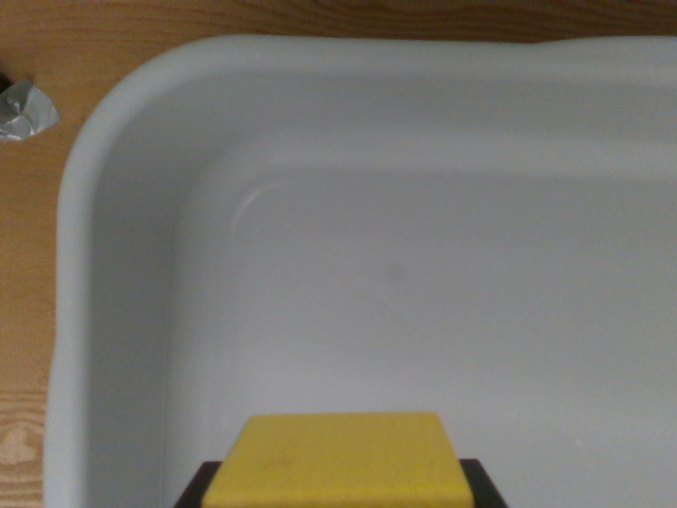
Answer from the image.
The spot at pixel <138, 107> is five inches above the table.
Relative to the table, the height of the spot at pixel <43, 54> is zero inches.
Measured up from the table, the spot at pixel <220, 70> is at five inches.
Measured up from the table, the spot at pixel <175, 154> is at two inches.
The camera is seventeen inches above the table.
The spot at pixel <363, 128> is one inch above the table.
